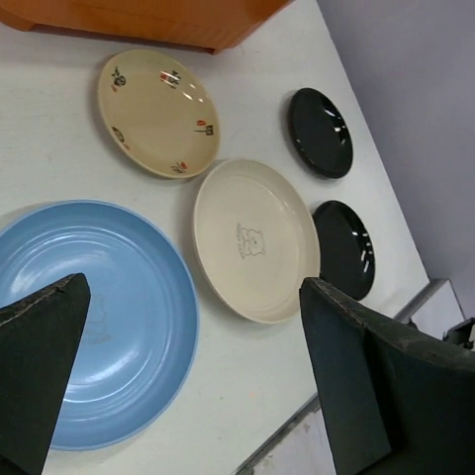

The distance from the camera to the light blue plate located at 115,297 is fourteen inches.
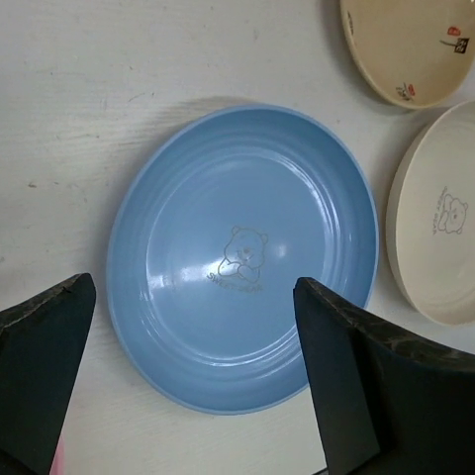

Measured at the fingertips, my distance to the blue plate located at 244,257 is five inches.
